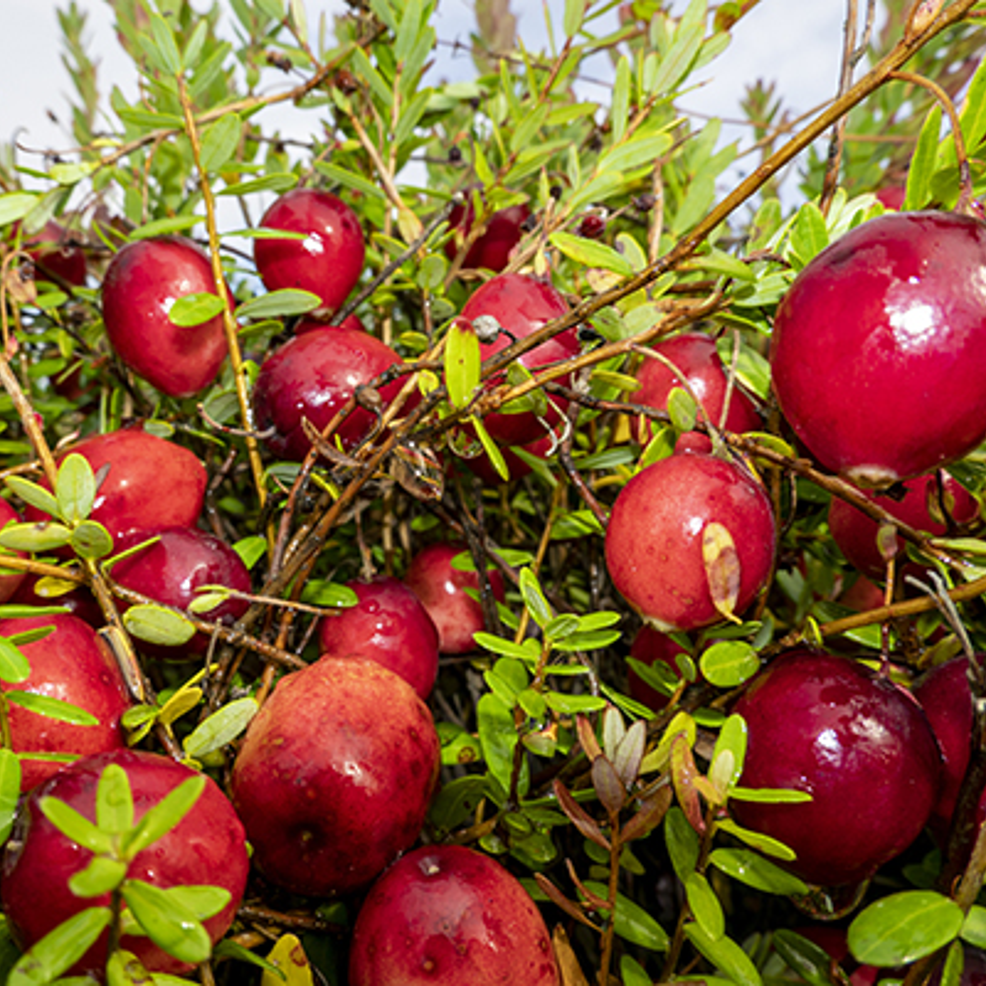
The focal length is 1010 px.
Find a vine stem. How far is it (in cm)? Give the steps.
Pixel: (225, 292)
Edge pixels: (181, 75), (264, 504)
Size in pixels = √((264 - 181)² + (504 - 75)²) = 437 px
Physical size ≈ 4.6 cm
Depth = focal length × physical size / size in pixels = 1010 × 4.6 / 437 = 10.6 cm
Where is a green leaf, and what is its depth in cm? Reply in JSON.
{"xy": [903, 928], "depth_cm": 6.4}
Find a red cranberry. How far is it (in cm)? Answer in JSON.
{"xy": [905, 343], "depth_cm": 6.7}
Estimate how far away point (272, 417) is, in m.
0.10
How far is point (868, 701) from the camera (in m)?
0.08
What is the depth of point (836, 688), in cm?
7.8
